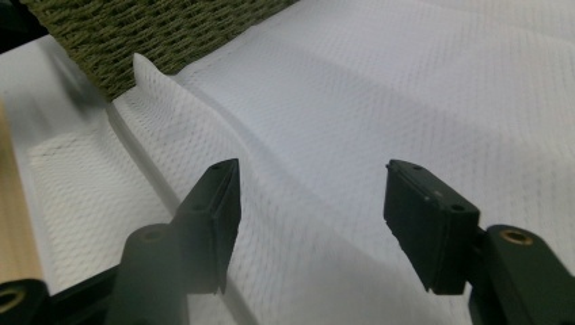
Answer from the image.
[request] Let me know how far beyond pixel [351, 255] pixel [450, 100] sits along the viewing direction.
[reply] 2.4 in
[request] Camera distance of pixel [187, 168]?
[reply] 8.9 in
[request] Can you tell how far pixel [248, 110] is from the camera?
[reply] 10.3 in
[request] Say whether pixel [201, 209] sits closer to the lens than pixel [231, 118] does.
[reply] yep
